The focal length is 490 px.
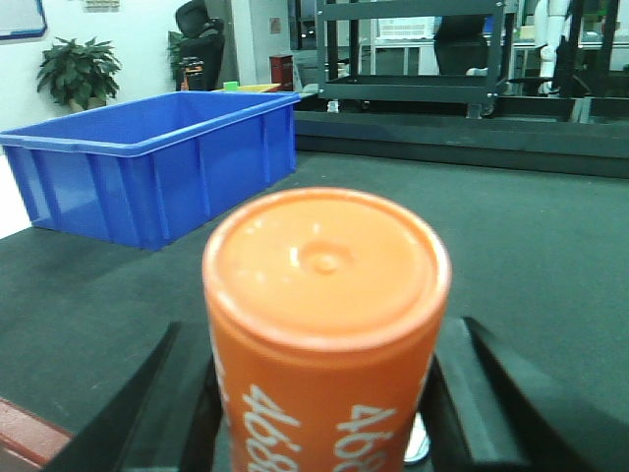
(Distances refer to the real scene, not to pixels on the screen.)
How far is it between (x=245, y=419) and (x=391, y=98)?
73.27 inches

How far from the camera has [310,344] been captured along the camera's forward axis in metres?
0.07

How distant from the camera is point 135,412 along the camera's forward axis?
0.08 meters

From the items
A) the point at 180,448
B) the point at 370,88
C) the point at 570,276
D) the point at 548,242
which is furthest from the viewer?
the point at 370,88

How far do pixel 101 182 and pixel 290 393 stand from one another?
2.438ft

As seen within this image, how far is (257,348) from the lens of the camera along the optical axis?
0.07 m

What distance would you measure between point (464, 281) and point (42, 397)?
0.50 metres

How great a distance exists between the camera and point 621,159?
93.4cm

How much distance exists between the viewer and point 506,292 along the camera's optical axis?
1.997 ft

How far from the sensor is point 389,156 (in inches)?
45.74

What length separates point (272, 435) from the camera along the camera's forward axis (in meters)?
0.09

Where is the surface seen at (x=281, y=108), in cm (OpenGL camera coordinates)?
(-6.8, 23.0, -100.5)

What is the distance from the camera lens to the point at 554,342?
1.690 feet

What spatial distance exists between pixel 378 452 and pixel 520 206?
835 millimetres

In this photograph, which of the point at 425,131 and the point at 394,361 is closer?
the point at 394,361

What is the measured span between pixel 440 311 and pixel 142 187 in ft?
2.27

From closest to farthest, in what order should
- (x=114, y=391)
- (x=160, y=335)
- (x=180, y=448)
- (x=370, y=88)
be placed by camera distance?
1. (x=180, y=448)
2. (x=114, y=391)
3. (x=160, y=335)
4. (x=370, y=88)

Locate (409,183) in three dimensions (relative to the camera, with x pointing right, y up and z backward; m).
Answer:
(0.195, 0.074, -0.996)

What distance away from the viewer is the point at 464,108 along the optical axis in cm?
180.0

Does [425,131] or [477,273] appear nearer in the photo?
[477,273]

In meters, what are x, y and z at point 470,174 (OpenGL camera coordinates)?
(0.328, 0.094, -1.023)

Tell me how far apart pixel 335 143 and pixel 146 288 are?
2.239 feet

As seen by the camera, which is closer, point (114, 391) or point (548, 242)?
point (114, 391)
